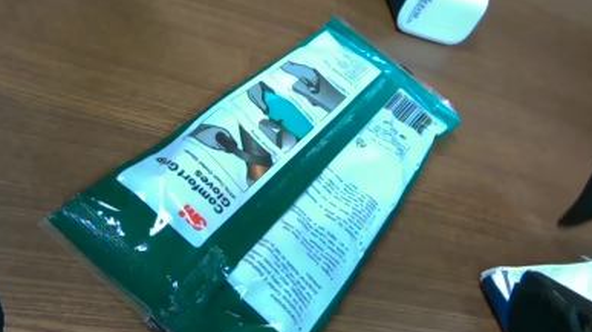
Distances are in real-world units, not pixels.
As the crow flies, the point at (488, 77) to the point at (520, 227) is 18cm.
From the viewpoint of this photo, the point at (329, 210) is 31cm away.
Seen from the camera, the point at (488, 77) lies at a depth of 52cm.
The camera's distance to the point at (520, 227) comes out to 40cm.
Ranking the point at (329, 8) and the point at (424, 211) by depth, the farther comes out as the point at (329, 8).
The camera is separated from the point at (329, 208) by 31cm.
The camera is separated from the point at (204, 113) by 31cm.
